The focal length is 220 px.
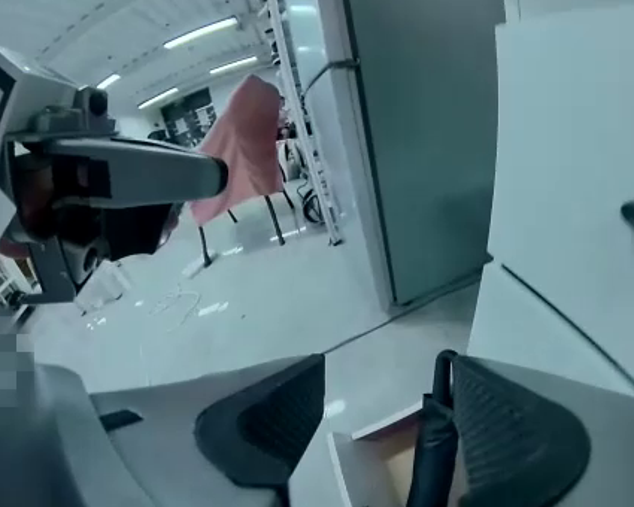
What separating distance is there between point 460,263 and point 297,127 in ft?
2.763

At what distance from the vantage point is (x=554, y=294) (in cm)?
9.7

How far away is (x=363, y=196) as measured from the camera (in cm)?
46.6

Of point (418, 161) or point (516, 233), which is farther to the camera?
point (418, 161)

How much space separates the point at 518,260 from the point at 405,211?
1.325 feet

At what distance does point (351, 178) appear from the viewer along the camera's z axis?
44.5cm

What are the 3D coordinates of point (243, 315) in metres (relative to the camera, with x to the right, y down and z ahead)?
(-0.309, 0.254, 0.949)

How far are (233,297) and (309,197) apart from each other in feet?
2.224

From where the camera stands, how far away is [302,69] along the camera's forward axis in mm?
624

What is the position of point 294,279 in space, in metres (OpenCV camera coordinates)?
(-0.102, 0.117, 1.037)

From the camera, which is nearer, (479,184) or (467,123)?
(467,123)

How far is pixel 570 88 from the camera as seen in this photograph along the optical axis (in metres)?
0.050

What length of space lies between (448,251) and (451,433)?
1.675 feet

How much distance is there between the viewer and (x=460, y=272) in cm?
66.9

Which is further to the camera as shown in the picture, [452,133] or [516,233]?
[452,133]

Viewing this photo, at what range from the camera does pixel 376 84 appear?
0.357m

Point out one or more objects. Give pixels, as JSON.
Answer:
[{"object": "black umbrella", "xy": [425, 464]}, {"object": "open drawer", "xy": [378, 500]}]

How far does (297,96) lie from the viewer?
31.92 inches
